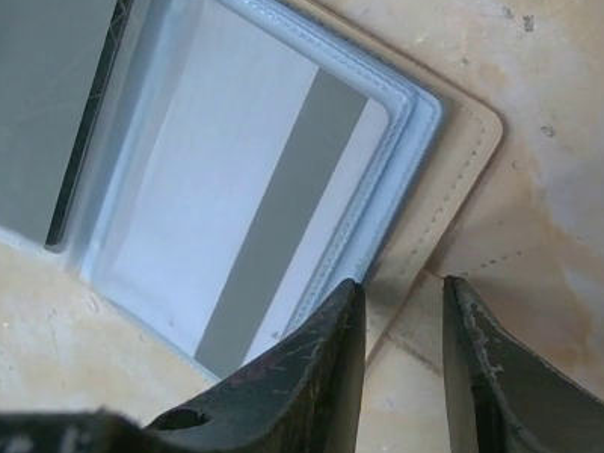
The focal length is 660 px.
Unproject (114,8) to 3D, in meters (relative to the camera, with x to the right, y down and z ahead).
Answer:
(-0.042, -0.050, 0.157)

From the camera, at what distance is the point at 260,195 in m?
0.16

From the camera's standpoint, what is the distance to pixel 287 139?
0.15m

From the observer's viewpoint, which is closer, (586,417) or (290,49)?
(586,417)

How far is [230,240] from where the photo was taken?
163 mm

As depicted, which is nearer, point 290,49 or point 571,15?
point 571,15

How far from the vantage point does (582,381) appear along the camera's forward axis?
0.461 feet

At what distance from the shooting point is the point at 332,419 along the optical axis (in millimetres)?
99

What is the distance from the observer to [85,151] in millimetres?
174

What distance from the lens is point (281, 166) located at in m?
0.15

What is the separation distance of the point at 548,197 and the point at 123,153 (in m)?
0.10

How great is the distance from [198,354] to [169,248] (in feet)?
0.10

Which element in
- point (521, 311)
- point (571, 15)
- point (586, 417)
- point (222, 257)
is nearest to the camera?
point (586, 417)

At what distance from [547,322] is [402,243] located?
3.7 cm

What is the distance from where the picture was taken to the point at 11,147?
7.00 inches

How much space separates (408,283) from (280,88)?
0.05 meters

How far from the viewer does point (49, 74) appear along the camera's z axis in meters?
0.17

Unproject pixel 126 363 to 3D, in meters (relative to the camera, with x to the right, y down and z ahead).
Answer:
(-0.050, 0.040, 0.205)

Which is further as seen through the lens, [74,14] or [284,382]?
[74,14]

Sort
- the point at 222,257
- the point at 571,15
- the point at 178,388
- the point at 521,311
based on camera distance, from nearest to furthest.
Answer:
the point at 571,15 < the point at 521,311 < the point at 222,257 < the point at 178,388

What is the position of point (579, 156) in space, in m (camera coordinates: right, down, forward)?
(0.057, -0.014, 0.127)

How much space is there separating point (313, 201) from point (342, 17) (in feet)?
0.14
